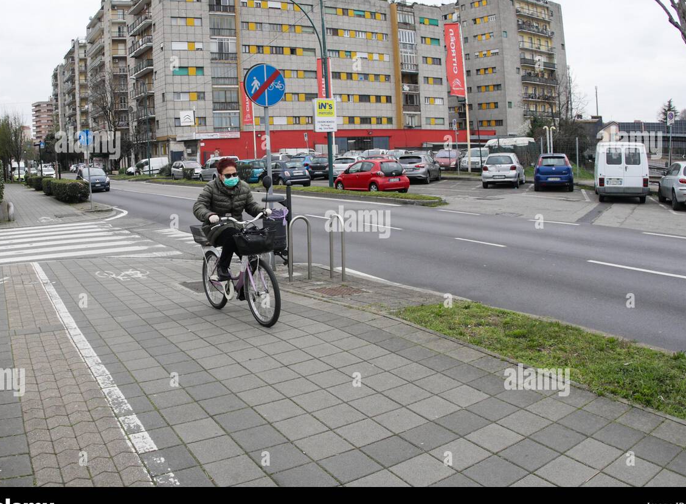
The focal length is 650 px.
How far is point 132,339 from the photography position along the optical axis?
248 inches

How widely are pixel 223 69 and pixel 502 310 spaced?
6813cm

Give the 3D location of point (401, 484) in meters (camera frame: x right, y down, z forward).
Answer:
(0.30, 1.21, 3.37)

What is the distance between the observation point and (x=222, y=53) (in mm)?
70197

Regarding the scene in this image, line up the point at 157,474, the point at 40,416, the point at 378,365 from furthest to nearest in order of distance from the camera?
the point at 378,365 > the point at 40,416 > the point at 157,474

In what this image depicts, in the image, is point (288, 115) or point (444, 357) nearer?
point (444, 357)

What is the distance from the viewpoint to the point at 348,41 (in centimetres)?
7776

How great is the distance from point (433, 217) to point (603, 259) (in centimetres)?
719

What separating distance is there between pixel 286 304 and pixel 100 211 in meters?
17.2

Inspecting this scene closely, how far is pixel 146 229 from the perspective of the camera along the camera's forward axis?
699 inches

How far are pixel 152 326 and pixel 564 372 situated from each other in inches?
164

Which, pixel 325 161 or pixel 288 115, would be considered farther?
pixel 288 115

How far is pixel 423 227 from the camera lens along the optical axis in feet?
52.0

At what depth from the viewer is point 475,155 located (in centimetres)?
4031

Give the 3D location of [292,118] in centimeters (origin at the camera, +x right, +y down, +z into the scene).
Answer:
(-571, -1500, 7324)

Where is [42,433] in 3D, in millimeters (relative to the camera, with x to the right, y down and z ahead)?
(-1873, 1131, 4101)

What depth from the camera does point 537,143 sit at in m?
50.9

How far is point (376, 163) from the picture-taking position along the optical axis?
26.3m

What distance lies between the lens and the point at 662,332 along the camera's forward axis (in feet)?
21.4

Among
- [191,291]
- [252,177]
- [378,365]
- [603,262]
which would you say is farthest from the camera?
[252,177]

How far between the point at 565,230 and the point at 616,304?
7.71 meters
